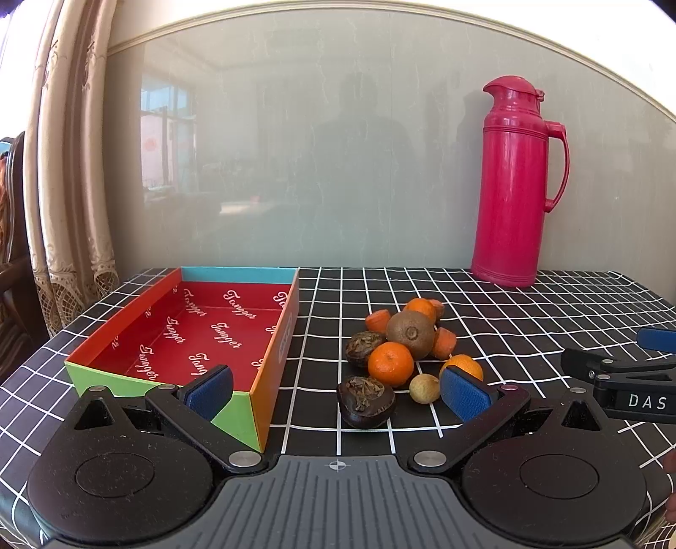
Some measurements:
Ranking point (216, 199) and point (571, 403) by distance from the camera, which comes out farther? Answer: point (216, 199)
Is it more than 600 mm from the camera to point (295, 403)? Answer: no
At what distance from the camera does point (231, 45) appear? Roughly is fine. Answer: 439 mm
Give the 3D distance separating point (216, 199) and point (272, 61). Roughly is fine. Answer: 289 mm
